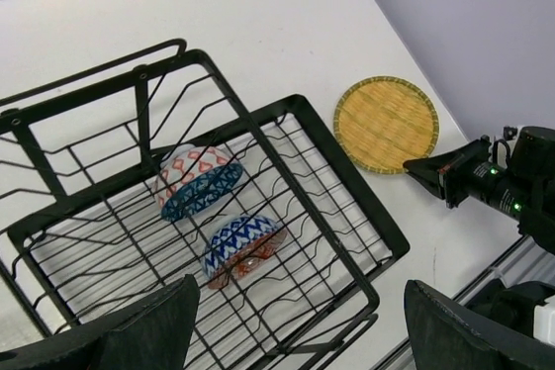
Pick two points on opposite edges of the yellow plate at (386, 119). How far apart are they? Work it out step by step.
True span: about 16.3 cm
Opposite edges: (360, 81), (408, 159)
Span in the image = sqrt((408 - 360)^2 + (159 - 81)^2) = 92 px
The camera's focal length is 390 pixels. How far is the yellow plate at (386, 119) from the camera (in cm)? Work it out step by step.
Distance = focal length * true span / span in the image = 390 * 16.3 / 92 = 69.1 cm
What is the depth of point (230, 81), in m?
0.609
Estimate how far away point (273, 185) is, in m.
0.571
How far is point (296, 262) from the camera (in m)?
0.557
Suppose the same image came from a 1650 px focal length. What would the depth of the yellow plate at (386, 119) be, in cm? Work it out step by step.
Distance = focal length * true span / span in the image = 1650 * 16.3 / 92 = 292.3 cm
